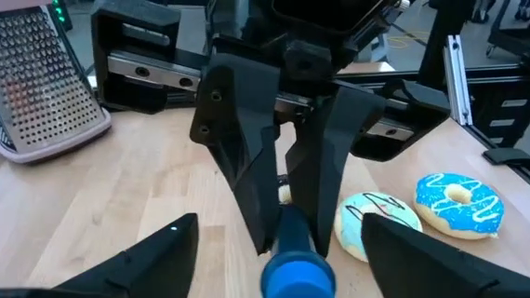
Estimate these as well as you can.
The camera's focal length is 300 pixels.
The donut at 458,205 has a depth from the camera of 0.301 m.
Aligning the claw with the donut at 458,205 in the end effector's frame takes 0.198 m to the right and 0.080 m down.
